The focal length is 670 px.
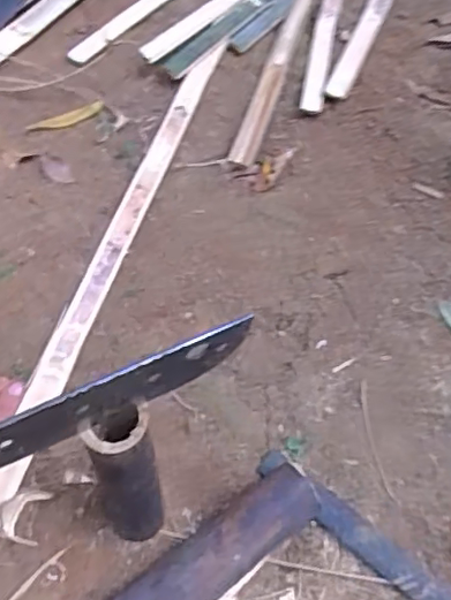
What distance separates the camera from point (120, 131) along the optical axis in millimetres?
933

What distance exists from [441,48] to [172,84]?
42.2cm

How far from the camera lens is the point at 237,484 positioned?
0.702 meters

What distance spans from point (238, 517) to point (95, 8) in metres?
0.847

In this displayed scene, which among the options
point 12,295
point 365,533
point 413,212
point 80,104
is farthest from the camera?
point 80,104

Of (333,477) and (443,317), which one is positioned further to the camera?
(443,317)

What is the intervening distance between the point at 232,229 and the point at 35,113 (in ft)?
1.204

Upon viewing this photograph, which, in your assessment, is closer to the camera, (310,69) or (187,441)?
(187,441)

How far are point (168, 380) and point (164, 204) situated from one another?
43.4cm

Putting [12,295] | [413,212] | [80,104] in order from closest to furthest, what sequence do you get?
1. [12,295]
2. [413,212]
3. [80,104]

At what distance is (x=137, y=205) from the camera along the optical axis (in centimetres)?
86.0

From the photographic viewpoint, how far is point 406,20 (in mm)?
1070

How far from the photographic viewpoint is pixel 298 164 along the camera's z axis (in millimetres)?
905

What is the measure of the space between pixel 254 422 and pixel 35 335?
266mm

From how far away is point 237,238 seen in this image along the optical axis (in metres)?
0.841

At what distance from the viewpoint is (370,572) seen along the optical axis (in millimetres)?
658

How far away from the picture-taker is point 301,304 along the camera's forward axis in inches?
30.98

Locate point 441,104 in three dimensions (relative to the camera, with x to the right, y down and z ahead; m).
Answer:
(0.316, -0.288, 0.974)

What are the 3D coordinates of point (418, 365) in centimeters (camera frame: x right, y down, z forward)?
(21.0, 7.0, 75.9)

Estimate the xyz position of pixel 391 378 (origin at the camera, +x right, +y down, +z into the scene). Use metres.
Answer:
(0.179, 0.083, 0.750)

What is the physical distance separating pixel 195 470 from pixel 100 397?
0.283 meters

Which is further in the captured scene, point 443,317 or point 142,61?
point 142,61

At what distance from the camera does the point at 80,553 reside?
0.660 metres
